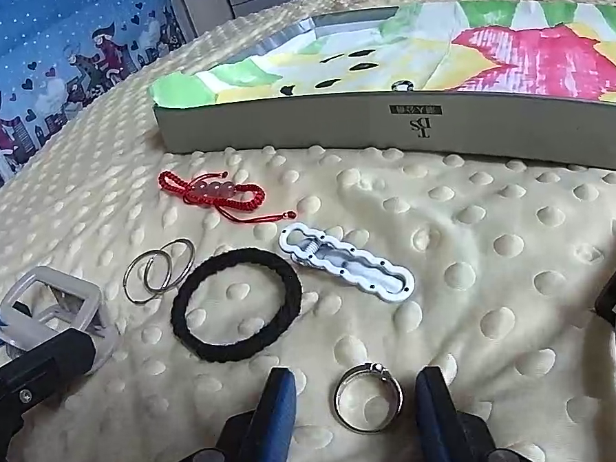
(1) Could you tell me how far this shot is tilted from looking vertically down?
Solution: 53°
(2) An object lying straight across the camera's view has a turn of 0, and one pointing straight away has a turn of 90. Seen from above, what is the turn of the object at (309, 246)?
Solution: 44°
